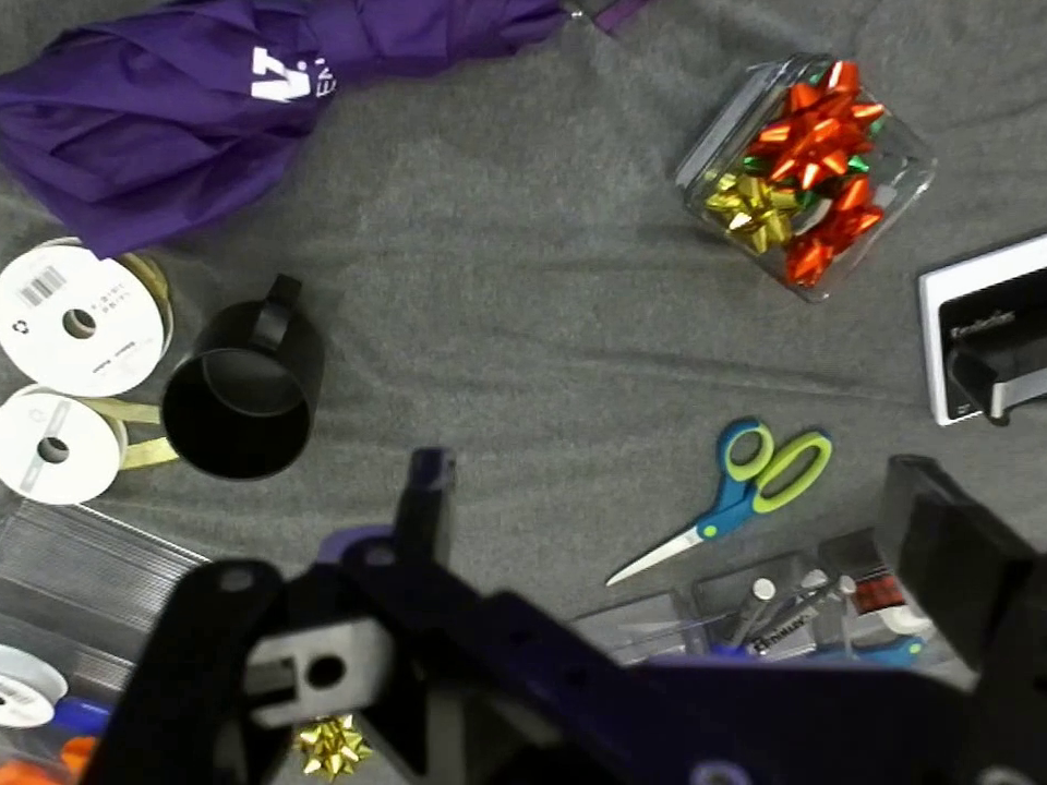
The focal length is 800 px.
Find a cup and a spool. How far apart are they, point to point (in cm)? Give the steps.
Cup: pixel (238, 405), depth: about 51.4 cm
Spool: pixel (77, 306), depth: about 49.6 cm
Difference in the image plane: about 11.1 cm
Depth difference = 51.4 - 49.6 = 1.8 cm
Distance = sqrt(difference in the image plane^2 + depth difference^2) = sqrt(11.1^2 + 1.8^2) = 11.2 cm
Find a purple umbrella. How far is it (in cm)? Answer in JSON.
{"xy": [156, 116], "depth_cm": 40.0}
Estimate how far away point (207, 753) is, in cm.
7.9
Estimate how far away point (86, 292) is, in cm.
49.2
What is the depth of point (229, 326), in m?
0.46
